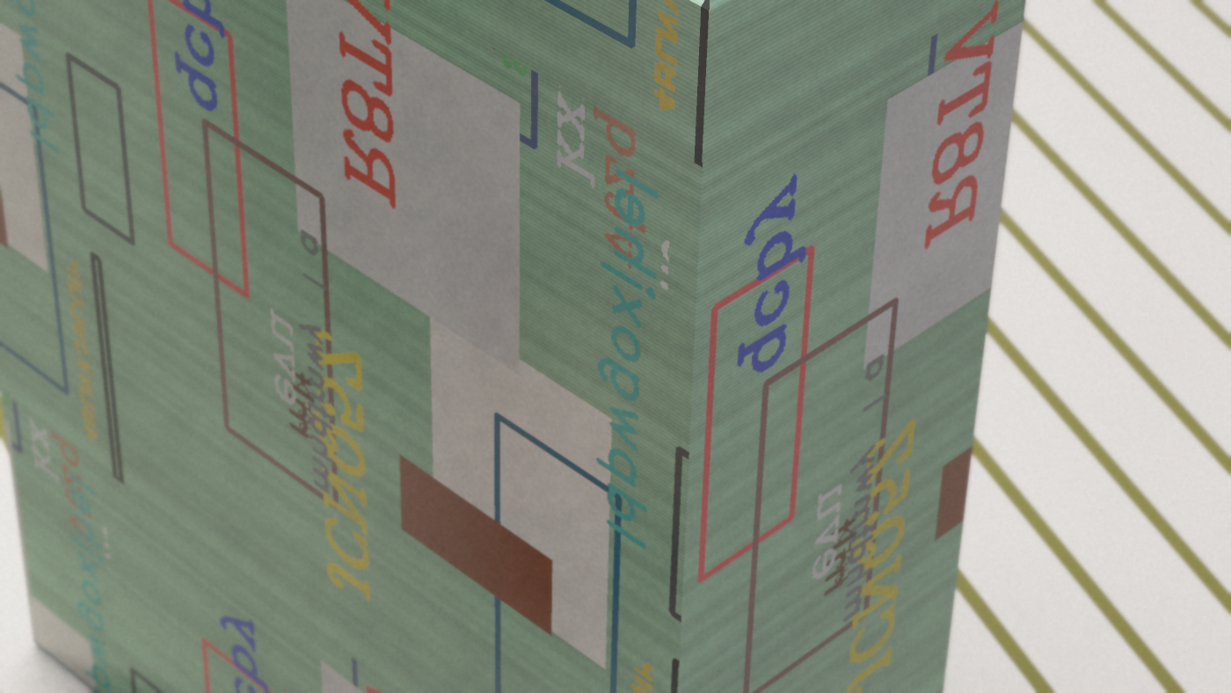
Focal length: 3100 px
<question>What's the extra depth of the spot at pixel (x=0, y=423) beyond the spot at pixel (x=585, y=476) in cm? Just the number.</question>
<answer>19.8</answer>
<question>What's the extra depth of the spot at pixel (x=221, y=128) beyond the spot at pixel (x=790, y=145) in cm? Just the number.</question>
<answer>6.1</answer>
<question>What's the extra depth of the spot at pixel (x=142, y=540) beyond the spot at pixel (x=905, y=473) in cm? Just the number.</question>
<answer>7.6</answer>
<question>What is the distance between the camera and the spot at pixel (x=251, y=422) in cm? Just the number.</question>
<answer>45.6</answer>
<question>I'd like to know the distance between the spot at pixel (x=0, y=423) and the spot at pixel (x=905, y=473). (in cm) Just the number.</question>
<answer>23.5</answer>
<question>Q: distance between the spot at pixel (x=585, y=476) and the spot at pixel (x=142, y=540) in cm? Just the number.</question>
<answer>12.5</answer>
